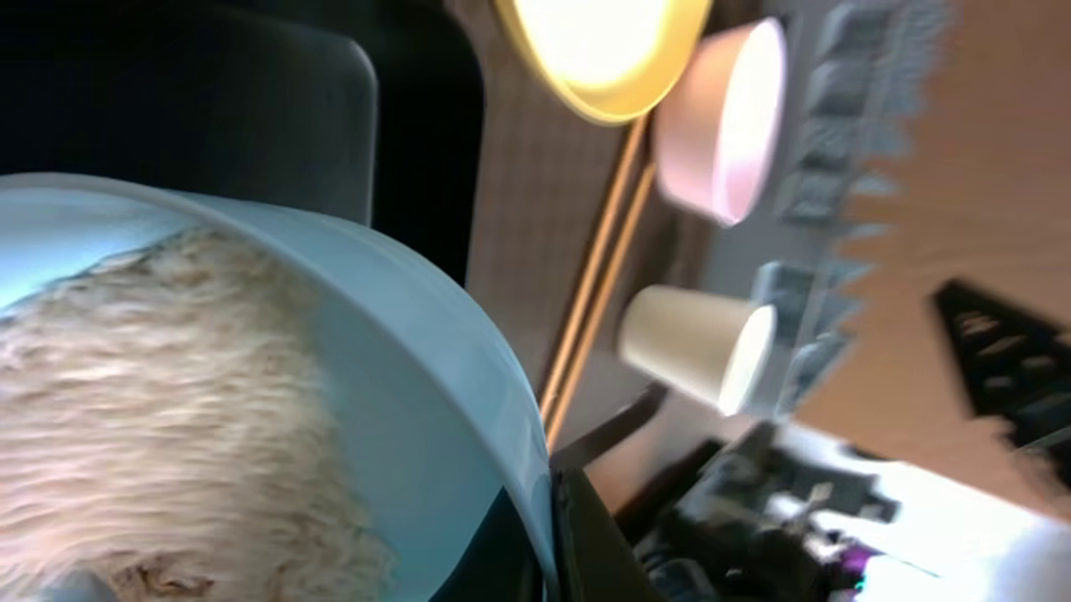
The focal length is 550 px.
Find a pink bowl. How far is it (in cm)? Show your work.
Location: (720, 111)
Opposite edges: (704, 215), (730, 31)
Size in the image = √((730 − 704)² + (215 − 31)²) = 186 px
Real size ≈ 10.2 cm
Depth = focal length × real size ÷ size in the image = 550 × 10.2 ÷ 186 = 30.2 cm
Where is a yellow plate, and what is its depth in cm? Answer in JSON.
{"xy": [608, 49], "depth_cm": 27.6}
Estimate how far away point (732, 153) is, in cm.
38.0
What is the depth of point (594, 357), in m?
0.365
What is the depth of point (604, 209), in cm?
31.7
